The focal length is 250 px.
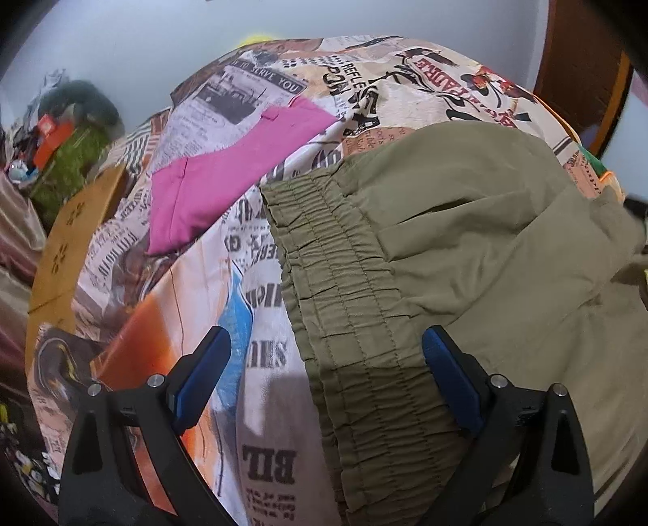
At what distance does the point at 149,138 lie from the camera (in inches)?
22.02

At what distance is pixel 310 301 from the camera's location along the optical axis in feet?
0.395

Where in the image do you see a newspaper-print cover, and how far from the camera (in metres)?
[259,283], 0.153 metres

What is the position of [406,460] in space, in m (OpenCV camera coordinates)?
(0.034, 0.081, 0.074)

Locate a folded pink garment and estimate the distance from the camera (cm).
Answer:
[227,182], 23.9 cm

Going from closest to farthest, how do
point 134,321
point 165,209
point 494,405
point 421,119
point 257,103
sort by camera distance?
point 494,405 < point 134,321 < point 421,119 < point 165,209 < point 257,103

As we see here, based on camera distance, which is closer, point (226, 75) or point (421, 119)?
point (421, 119)

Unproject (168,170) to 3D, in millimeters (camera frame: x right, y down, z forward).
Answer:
(-230, -134, 298)

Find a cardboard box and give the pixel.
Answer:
(69, 239)

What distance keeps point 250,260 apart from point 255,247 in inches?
0.47

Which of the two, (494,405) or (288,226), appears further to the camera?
(288,226)

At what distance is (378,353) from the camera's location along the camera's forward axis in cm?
10.1

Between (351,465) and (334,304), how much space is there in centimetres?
7.6

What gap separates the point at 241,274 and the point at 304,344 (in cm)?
10.2

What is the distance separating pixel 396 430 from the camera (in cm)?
8.2

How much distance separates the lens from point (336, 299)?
0.119 meters

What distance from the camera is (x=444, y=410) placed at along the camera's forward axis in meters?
0.082

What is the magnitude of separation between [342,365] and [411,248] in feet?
0.231

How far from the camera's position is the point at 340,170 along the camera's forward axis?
17.1 centimetres

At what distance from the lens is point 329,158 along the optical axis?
8.22 inches
